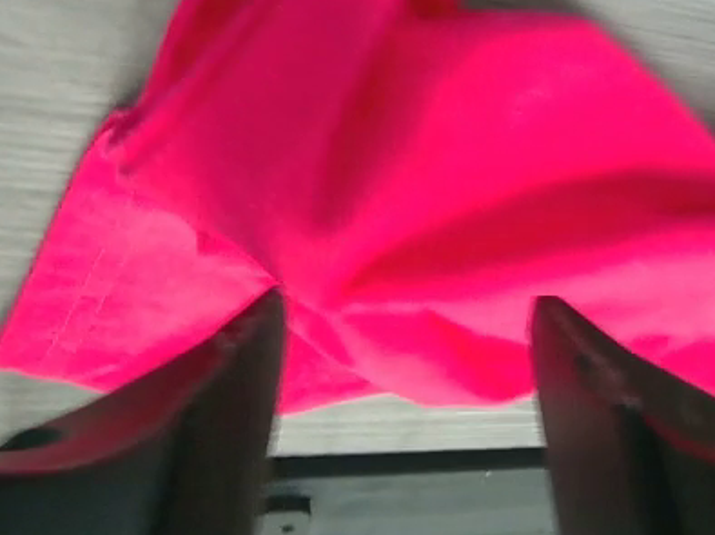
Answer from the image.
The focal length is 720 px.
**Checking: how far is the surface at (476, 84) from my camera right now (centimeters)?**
The camera is 15.2cm from the surface at (476, 84).

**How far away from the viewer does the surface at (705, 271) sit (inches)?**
The camera is 7.4in from the surface at (705, 271).

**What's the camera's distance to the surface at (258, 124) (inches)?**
I'd estimate 5.1in.

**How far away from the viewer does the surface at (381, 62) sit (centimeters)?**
Roughly 14.0cm from the viewpoint.

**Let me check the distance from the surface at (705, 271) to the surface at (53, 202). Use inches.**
Estimated: 7.0in.

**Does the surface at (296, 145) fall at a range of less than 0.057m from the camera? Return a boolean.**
false

